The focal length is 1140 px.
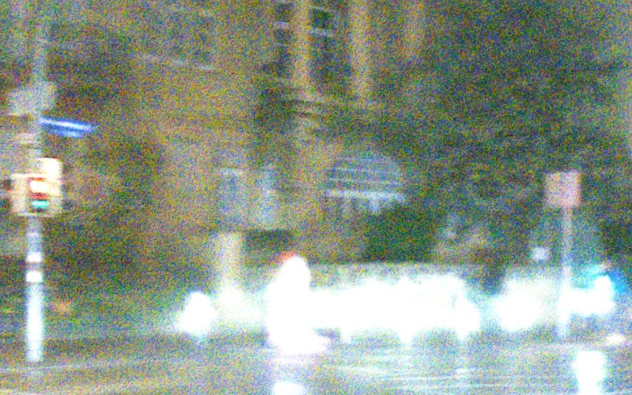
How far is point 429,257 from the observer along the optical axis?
3038 centimetres

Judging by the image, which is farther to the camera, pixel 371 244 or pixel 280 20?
pixel 280 20

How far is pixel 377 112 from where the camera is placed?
3143 cm

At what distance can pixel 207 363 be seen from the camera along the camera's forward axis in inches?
770

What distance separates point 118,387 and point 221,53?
17.6 metres

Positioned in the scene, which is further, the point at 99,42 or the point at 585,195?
the point at 585,195

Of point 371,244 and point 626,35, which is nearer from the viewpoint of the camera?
point 371,244

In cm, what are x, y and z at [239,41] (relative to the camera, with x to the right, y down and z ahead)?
(-204, -397, 3104)

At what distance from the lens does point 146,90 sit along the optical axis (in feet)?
95.7

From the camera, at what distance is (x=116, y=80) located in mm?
28596

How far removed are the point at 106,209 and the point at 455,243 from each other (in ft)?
34.1

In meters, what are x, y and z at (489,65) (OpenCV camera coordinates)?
(4.36, -3.16, 28.63)

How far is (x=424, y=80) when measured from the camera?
1381 inches

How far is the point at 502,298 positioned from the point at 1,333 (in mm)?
11009

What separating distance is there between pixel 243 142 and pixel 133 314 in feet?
29.4

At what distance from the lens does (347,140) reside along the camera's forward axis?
30.6 m

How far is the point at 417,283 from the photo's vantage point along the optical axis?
26534 mm

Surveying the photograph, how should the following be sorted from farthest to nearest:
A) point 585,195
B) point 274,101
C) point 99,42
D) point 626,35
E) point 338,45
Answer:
point 626,35 > point 338,45 > point 274,101 > point 585,195 > point 99,42

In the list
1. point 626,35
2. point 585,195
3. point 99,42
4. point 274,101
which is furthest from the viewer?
point 626,35

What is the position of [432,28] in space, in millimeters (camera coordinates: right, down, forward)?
(3618, -4971, 35329)

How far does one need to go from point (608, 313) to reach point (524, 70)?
27.7 feet

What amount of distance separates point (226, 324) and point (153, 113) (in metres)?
7.78

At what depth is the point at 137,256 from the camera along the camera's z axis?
1044 inches
